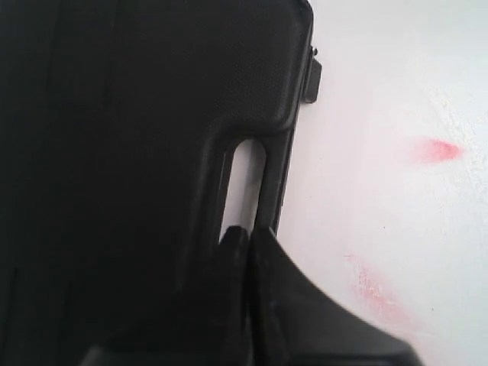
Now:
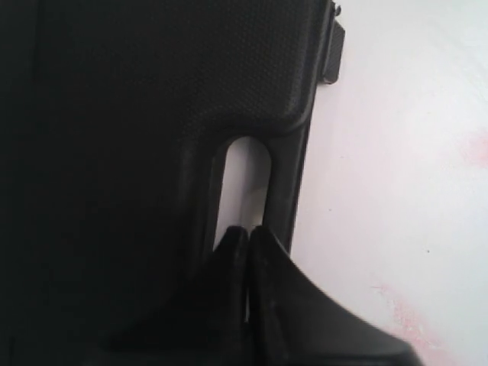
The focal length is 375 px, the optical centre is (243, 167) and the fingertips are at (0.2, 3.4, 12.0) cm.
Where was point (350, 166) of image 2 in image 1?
[326, 165]
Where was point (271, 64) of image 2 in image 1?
[266, 81]
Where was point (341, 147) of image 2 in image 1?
[320, 150]
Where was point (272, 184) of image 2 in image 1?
[265, 175]
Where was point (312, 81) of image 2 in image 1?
[295, 95]
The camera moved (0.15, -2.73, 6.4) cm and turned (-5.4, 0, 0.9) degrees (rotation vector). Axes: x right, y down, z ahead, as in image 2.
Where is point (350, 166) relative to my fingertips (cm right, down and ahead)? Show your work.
Same point in image 1: (326, 165)
Lens distortion: small
With the camera's turn undone = (326, 165) rotated by (5.4, 0, -0.9) degrees = (326, 128)
Shift in y = 128 − 166 = -38 px
Pixels from centre = 128 − 167 = -39 px
Depth = (focal length × move down − pixels from centre × move ahead) ÷ shift = (375 × (-2.73) − (-39) × 6.4) ÷ (-38) = (-1023.75 − (-249.6)) ÷ (-38) = -774.15 ÷ (-38) = 20.4 cm
Right of the camera = (x − centre x) × depth ÷ focal length = (350 − 243) × 20.4 ÷ 375 = 5.8 cm
Down from the camera = (y − centre y) × depth ÷ focal length = (166 − 167) × 20.4 ÷ 375 = -0.1 cm
Offset = (right, down, depth) − fingertips = (5.8, -0.1, 20.4) − (0.2, 3.4, 12.0) = (5.6, -3.5, 8.4) cm
Between the fingers? no
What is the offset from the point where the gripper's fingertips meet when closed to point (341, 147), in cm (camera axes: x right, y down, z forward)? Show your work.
Same point in image 1: (320, 150)
Lens distortion: small
With the camera's turn undone = (320, 150) rotated by (5.4, 0, -0.9) degrees = (320, 113)
Shift in y = 113 − 147 = -34 px
Pixels from centre = 113 − 167 = -54 px
Depth = (focal length × move down − pixels from centre × move ahead) ÷ shift = (375 × (-2.73) − (-54) × 6.4) ÷ (-34) = (-1023.75 − (-345.6)) ÷ (-34) = -678.15 ÷ (-34) = 19.9 cm
Right of the camera = (x − centre x) × depth ÷ focal length = (341 − 243) × 19.9 ÷ 375 = 5.2 cm
Down from the camera = (y − centre y) × depth ÷ focal length = (147 − 167) × 19.9 ÷ 375 = -1.1 cm
Offset = (right, down, depth) − fingertips = (5.2, -1.1, 19.9) − (0.2, 3.4, 12.0) = (5.0, -4.5, 7.9) cm
Between the fingers? no
